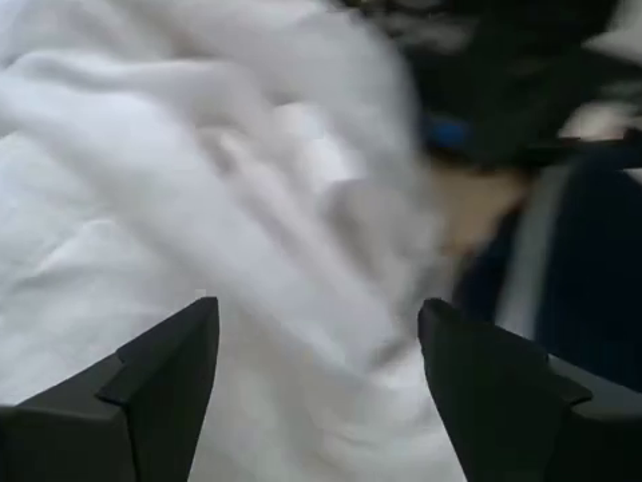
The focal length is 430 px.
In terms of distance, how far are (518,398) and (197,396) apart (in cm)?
5.8

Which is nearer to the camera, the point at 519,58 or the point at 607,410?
the point at 607,410

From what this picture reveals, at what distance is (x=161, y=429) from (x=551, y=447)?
58mm

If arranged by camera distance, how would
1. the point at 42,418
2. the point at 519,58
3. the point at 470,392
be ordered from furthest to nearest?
the point at 519,58
the point at 470,392
the point at 42,418

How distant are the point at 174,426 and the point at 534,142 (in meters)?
0.22

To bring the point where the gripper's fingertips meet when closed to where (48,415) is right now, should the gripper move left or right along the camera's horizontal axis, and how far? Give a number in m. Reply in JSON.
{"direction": "left", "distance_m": 0.027}

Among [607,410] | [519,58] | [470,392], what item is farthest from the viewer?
[519,58]

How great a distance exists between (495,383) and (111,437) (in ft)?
0.20

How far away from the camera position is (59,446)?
0.04 m

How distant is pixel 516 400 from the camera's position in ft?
0.23

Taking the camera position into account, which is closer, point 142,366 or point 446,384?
point 142,366

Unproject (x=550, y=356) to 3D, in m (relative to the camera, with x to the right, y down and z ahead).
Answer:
(0.038, 0.019, 0.076)

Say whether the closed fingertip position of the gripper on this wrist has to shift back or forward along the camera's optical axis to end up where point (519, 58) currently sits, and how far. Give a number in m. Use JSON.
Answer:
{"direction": "forward", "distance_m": 0.118}

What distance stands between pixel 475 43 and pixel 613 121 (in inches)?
3.07

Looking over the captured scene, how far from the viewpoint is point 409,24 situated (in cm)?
23.8

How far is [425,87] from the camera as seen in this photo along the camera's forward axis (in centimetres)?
24.8

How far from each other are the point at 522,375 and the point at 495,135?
192 mm

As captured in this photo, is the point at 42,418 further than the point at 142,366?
No

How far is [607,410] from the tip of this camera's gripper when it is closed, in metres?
0.06

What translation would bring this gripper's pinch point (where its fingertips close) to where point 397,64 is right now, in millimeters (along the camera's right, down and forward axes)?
(41, -118, 135)

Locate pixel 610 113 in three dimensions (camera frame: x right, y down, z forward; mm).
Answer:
(142, -63, 225)

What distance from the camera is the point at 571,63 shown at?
0.22m

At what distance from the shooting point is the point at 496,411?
75 millimetres

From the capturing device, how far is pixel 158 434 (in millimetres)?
65

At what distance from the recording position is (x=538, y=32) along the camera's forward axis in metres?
0.22

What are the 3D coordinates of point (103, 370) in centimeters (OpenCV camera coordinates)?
(-3.4, 2.0, 6.6)

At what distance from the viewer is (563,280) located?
0.840ft
